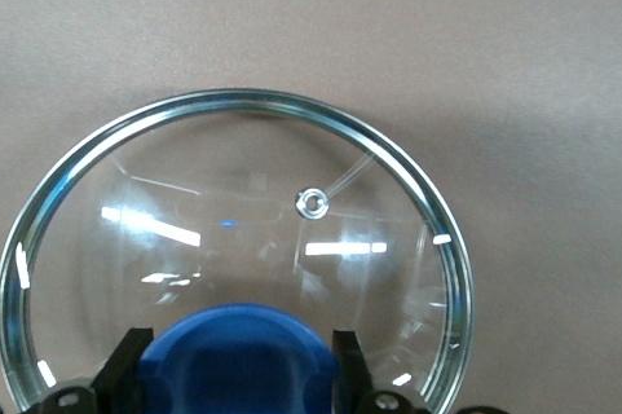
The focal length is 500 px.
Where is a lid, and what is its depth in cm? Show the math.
Location: (210, 198)
Edge pixels: (5, 246), (465, 255)
Span in pixels = sqrt((465 - 5)**2 + (255 - 246)**2) = 460 px
Actual span ~ 17.8 cm
Depth = focal length * actual span / span in pixels = 500 * 17.8 / 460 = 19.3 cm
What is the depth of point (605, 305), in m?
0.220
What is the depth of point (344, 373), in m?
0.132
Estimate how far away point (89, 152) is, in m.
0.192
